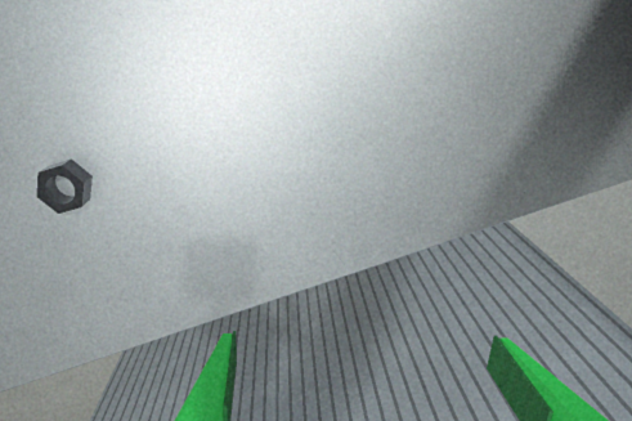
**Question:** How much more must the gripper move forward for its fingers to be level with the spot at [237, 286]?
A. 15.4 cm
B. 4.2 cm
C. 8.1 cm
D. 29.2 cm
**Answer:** D.

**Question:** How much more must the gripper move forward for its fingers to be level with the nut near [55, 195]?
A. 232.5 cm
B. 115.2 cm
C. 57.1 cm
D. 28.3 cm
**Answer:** D.

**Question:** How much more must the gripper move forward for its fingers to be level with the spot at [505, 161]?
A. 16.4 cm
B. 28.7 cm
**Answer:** B.

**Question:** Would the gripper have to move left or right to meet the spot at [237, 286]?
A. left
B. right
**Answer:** A.

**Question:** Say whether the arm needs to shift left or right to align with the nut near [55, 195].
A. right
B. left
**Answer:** B.

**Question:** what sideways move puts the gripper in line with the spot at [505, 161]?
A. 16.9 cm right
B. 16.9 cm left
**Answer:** A.

